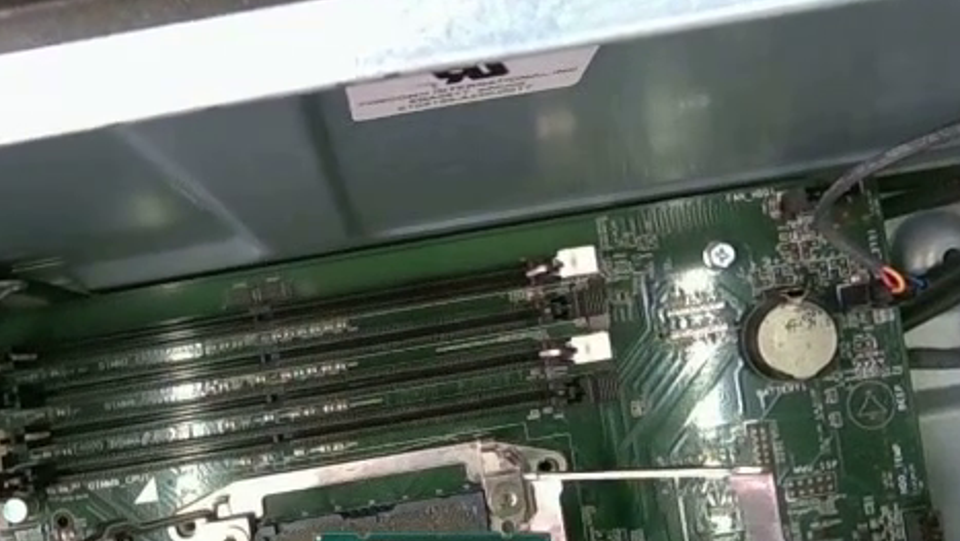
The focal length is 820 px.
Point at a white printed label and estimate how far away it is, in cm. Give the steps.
Pixel: (543, 73)
Edge pixels: (351, 103), (586, 64)
Size in pixels = √((586 - 351)² + (103 - 64)²) = 238 px
True size ≈ 3.0 cm
Depth = focal length × true size / size in pixels = 820 × 3.0 / 238 = 10.3 cm
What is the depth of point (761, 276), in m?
0.210
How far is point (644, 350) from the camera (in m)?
0.211
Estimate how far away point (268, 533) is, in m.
0.210
